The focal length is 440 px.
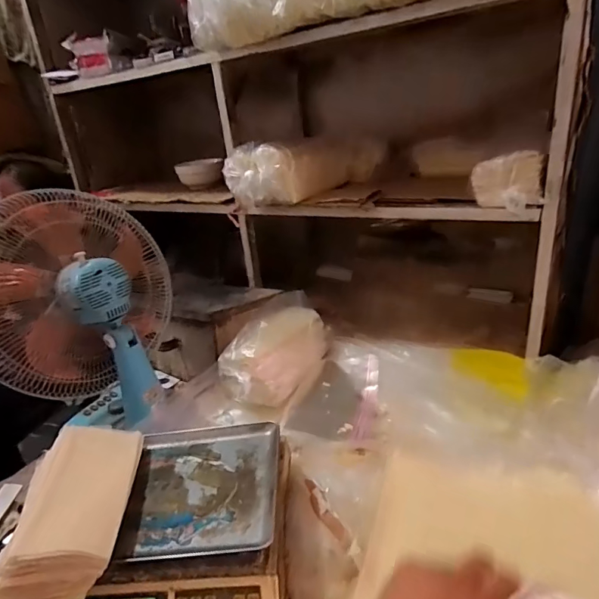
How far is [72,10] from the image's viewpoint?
133.0cm

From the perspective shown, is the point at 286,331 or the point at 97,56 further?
the point at 97,56

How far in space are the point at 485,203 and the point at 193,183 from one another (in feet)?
2.98

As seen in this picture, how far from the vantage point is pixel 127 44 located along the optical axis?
53.65 inches

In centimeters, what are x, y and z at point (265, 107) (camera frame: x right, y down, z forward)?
(-11.2, -61.3, 139.9)

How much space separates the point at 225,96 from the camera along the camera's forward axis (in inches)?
43.33

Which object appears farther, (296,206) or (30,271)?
(296,206)

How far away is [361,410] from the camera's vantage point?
897mm

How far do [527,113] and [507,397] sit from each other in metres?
0.67

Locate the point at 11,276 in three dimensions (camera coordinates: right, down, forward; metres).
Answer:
(-0.559, -0.045, 0.829)

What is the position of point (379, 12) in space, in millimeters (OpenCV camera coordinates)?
(150, -544, 838)

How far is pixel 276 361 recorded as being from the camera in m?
0.95

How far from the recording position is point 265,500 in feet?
1.94

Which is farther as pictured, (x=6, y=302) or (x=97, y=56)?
(x=97, y=56)

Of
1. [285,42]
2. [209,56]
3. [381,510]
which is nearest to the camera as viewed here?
[381,510]

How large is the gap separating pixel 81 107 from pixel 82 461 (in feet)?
4.50

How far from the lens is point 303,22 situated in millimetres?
879

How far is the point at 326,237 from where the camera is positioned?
5.402 feet

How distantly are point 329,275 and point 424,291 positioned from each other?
388mm

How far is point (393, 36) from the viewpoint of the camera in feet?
3.65

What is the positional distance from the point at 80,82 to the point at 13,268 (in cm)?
83.4

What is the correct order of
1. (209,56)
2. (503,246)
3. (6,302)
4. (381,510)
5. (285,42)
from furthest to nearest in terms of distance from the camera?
(503,246) → (209,56) → (285,42) → (6,302) → (381,510)

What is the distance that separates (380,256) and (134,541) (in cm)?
117.8
